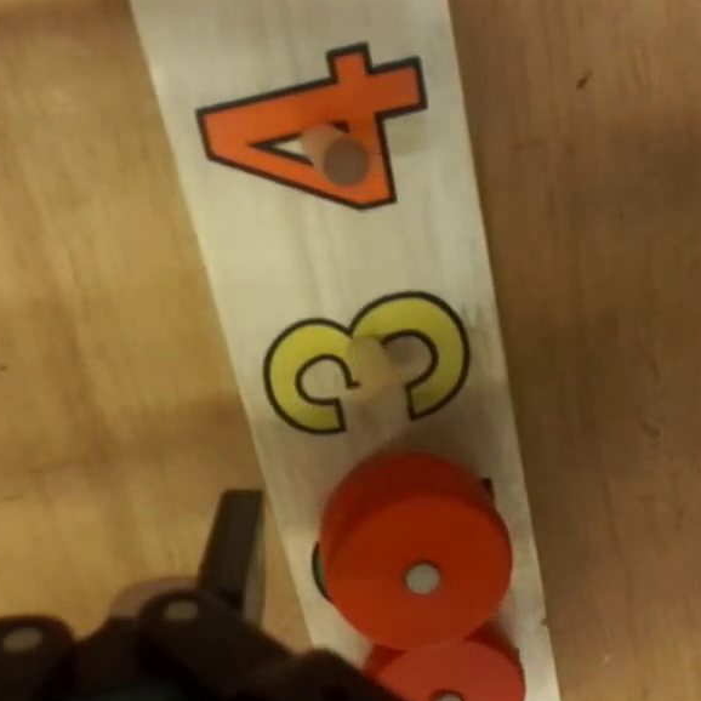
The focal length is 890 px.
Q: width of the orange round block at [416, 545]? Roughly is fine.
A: My estimate is 4 cm.
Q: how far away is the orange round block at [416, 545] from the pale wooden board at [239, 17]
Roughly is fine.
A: Just about 10 cm.
